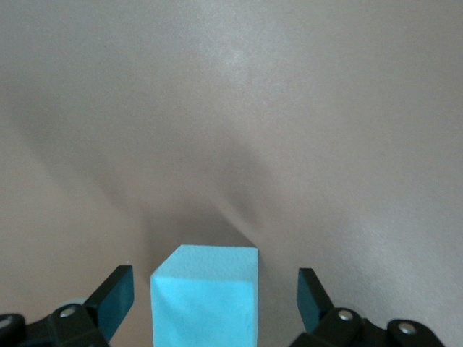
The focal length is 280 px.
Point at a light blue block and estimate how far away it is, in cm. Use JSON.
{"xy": [205, 285], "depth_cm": 15.2}
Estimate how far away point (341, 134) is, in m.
0.19
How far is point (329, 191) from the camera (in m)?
0.20
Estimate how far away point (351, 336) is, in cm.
9.3
